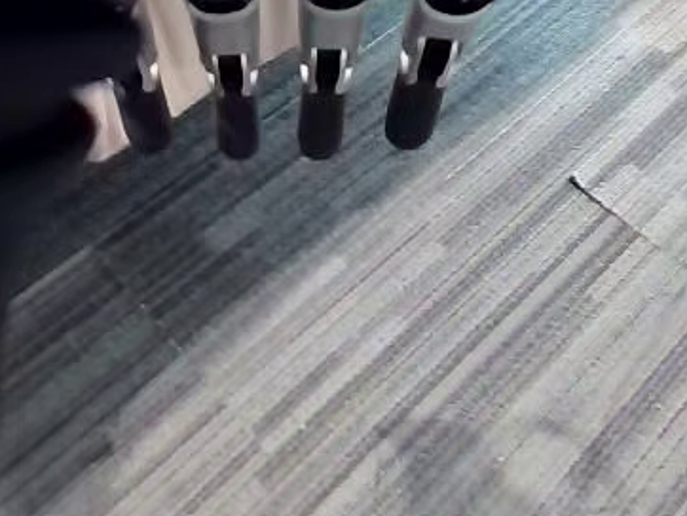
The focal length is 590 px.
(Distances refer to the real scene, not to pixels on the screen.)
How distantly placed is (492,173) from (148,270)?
0.418 meters

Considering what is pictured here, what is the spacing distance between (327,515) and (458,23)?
50.7 centimetres

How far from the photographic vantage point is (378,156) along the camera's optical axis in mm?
728

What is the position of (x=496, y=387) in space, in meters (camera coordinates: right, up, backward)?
(0.155, -0.133, -0.613)

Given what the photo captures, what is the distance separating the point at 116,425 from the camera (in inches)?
22.05

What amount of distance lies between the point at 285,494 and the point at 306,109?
45.8 cm

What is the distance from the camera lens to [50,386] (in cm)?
57.0

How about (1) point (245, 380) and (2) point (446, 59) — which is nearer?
(2) point (446, 59)

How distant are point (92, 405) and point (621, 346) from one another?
1.796ft

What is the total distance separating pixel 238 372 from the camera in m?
0.594

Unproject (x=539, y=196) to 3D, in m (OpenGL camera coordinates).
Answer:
(0.232, 0.073, -0.722)

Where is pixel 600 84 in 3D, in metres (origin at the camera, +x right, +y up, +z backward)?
(0.336, 0.227, -0.809)

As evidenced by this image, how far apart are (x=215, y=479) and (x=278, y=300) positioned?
7.47 inches

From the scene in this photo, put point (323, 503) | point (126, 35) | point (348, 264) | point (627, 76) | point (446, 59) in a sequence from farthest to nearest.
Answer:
point (627, 76) → point (348, 264) → point (323, 503) → point (446, 59) → point (126, 35)

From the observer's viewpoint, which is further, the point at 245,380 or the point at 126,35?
the point at 245,380

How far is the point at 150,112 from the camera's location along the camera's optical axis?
16.6 cm

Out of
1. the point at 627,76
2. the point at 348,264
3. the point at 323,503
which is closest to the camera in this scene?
the point at 323,503

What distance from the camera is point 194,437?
22.12 inches

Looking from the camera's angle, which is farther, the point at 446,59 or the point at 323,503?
the point at 323,503

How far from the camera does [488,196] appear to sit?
28.20 inches

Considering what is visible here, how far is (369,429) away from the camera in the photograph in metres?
0.582

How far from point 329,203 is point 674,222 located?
0.405m

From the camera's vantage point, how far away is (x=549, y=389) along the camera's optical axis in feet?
2.023
